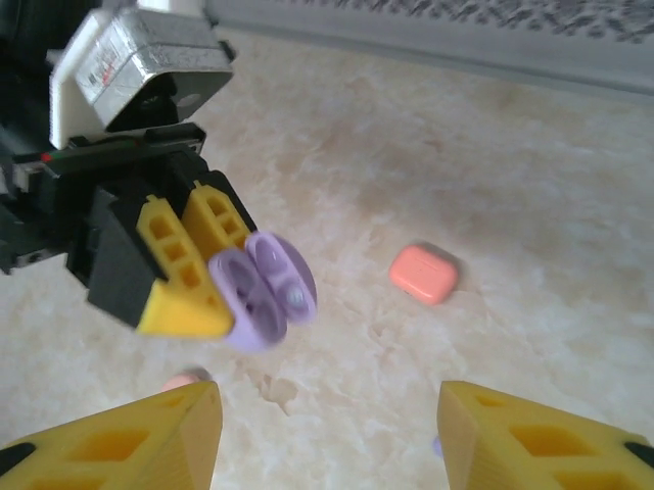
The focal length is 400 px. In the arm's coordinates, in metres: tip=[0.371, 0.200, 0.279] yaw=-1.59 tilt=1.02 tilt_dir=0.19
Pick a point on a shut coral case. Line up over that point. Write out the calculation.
Shut coral case: at (422, 274)
Spot straight below the gripper: (437, 459)
Error right in the picture ≈ 0.009 m (as if seen from straight overhead; perspective puts the point's pixel left of the landing spot)
Error up in the picture ≈ 0.150 m
Picture right, in the arm's axes = (cos(yaw), sin(yaw)) = (cos(-1.59), sin(-1.59)) = (-0.019, -1.000)
Picture up, in the arm's axes = (-sin(yaw), cos(yaw)) = (1.000, -0.019)
Move = error right × picture right + error up × picture up = 0.009 × (-0.019, -1.000) + 0.150 × (1.000, -0.019) = (0.150, -0.012) m
Target = tip + move = (0.371, 0.200) + (0.150, -0.012) = (0.521, 0.188) m
Distance to move = √(0.150² + (-0.012)²) = 0.150 m
Lined up to begin with (within 0.02 m)? 0.150 ≥ 0.02, so no
